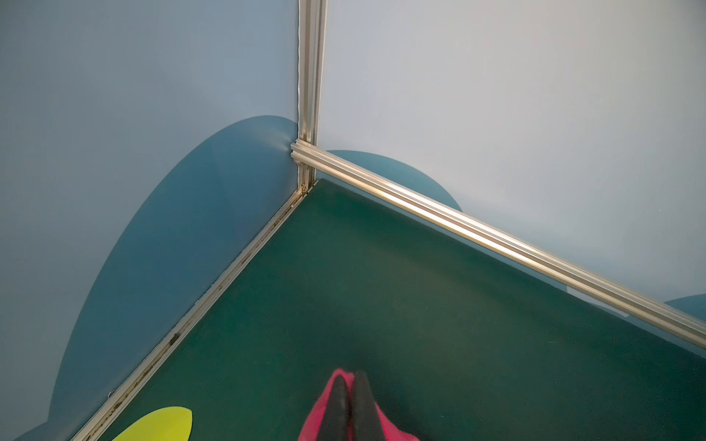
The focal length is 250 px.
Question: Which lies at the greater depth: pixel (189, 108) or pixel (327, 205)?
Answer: pixel (327, 205)

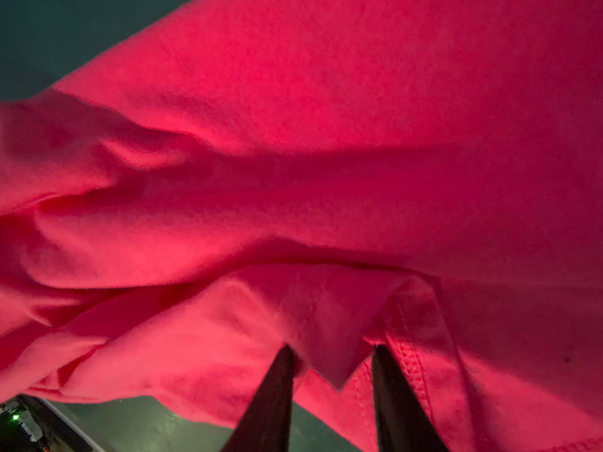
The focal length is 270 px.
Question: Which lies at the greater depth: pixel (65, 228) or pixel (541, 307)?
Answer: pixel (65, 228)

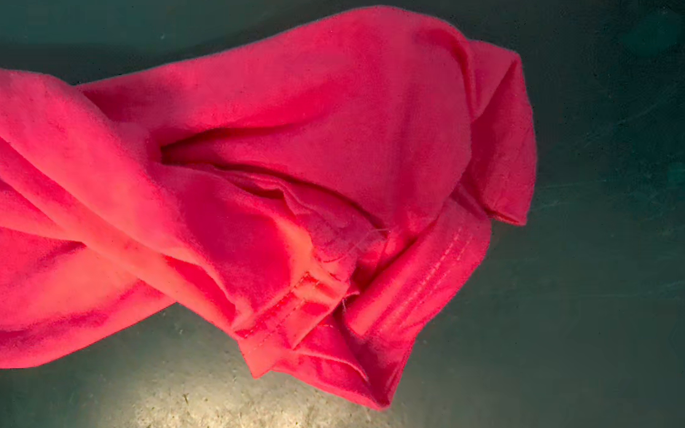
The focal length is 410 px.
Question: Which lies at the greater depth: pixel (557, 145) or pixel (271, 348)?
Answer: pixel (557, 145)

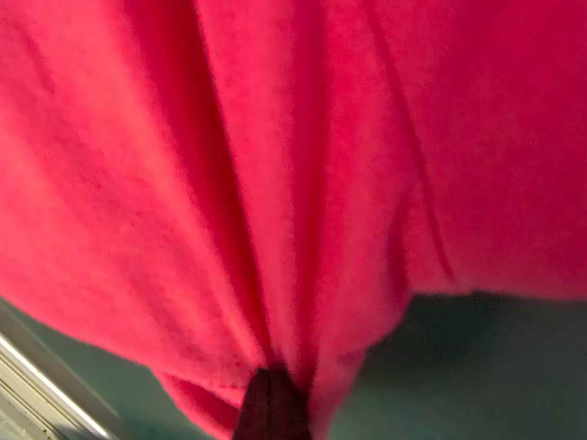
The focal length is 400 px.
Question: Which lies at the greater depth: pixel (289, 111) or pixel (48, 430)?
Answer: pixel (48, 430)

